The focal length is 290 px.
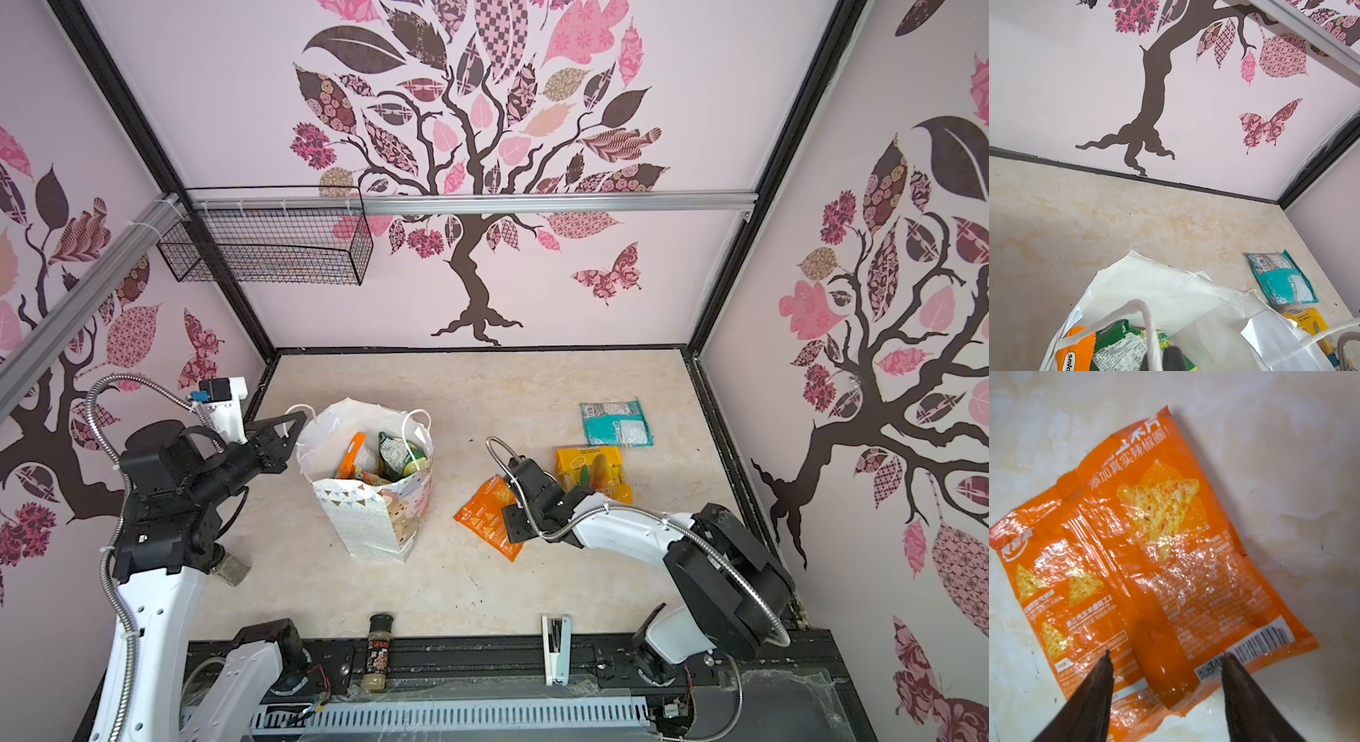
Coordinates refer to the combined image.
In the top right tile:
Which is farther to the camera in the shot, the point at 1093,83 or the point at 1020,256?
the point at 1093,83

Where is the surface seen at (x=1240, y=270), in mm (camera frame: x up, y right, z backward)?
(-183, 149, -671)

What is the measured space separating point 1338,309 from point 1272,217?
11.19 inches

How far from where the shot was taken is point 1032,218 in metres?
0.484

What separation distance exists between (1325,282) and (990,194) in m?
0.830

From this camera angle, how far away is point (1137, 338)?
0.956 ft

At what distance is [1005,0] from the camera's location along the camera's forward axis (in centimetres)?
43.3

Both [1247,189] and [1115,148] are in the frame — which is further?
[1247,189]

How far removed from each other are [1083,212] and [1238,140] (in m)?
0.462

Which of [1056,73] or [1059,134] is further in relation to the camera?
[1059,134]

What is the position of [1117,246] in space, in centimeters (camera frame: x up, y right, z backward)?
(-10.7, -10.7, -53.7)

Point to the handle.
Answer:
(1150, 329)

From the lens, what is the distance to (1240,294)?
25.2 cm

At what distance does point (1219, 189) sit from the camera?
91.3cm

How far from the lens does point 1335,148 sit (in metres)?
0.931

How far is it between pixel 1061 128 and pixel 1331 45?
591mm

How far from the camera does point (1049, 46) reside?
49.3 centimetres

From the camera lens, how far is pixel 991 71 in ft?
1.581
